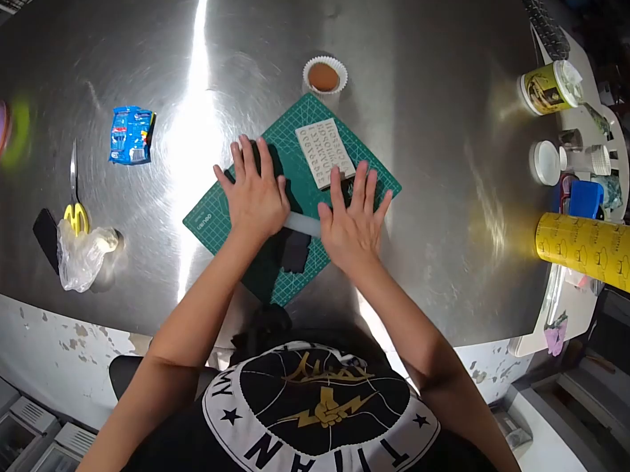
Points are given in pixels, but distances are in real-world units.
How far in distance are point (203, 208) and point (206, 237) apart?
49 mm

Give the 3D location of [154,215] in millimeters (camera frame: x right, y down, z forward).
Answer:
(-274, -39, 411)

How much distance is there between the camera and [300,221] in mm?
425

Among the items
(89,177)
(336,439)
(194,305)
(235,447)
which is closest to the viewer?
(235,447)

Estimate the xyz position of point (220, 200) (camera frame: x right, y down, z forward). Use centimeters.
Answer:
(-15.0, -5.8, 41.7)

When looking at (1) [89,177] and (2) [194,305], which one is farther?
(1) [89,177]

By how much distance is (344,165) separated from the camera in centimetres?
40.6

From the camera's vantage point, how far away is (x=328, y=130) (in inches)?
16.12

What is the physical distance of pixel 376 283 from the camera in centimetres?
36.9

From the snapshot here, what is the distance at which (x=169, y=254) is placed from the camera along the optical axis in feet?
1.410

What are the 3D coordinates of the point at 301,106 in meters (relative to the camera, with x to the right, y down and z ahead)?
(-0.017, -0.208, 0.403)

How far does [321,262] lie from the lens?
445mm

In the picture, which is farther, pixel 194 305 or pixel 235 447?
pixel 194 305

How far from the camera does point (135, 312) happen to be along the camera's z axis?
0.430 meters

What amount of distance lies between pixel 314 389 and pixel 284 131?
362 mm

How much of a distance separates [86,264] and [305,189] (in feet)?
1.310

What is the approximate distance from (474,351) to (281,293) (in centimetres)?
163.0

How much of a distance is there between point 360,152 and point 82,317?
645 mm

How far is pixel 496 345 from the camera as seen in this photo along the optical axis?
59.43 inches

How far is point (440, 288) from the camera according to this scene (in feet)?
1.554

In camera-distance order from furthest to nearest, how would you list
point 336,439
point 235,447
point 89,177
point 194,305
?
point 89,177 → point 194,305 → point 336,439 → point 235,447

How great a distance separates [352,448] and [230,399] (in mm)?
108

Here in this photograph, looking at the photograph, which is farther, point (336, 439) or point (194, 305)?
point (194, 305)
